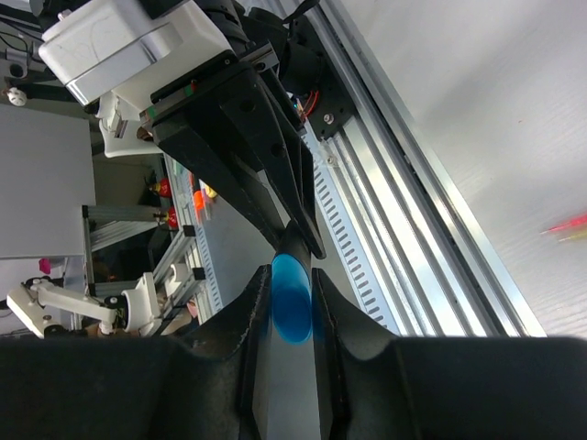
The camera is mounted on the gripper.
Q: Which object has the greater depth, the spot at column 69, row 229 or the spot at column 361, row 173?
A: spot at column 69, row 229
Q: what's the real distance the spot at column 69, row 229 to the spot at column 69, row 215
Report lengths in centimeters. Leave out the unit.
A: 9
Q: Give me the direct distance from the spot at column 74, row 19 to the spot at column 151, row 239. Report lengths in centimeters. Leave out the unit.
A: 268
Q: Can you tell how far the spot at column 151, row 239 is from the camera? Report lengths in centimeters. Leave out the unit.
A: 261
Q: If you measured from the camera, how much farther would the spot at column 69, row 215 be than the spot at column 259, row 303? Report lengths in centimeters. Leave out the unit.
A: 196
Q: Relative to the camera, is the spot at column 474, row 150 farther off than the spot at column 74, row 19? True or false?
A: true
